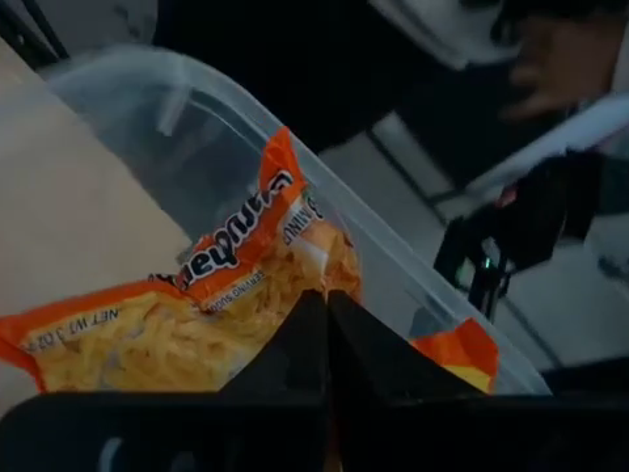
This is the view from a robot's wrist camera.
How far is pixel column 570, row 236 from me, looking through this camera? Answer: Approximately 15.7 inches.
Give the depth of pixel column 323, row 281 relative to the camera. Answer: I'd estimate 4.4 inches.
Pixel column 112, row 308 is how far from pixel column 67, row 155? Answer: About 6.8 inches, straight-line.
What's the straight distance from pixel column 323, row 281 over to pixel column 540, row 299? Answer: Somewhere around 97.0 inches.
